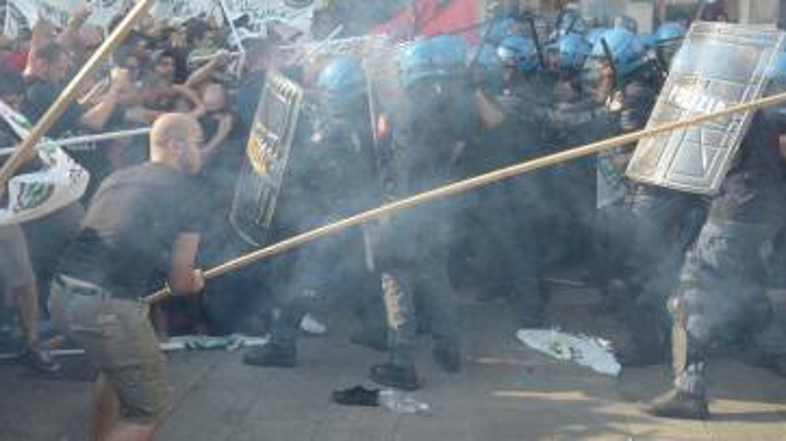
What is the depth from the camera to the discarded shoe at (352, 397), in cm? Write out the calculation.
Edges: (331, 394), (380, 397)
Actual size across the view: about 22.1 cm
Size in the image = sqrt((380 - 331)^2 + (397 - 394)^2) = 49 px
Focal length: about 1140 px
Distance from the camera = focal length * actual size / size in the image = 1140 * 22.1 / 49 = 514.2 cm
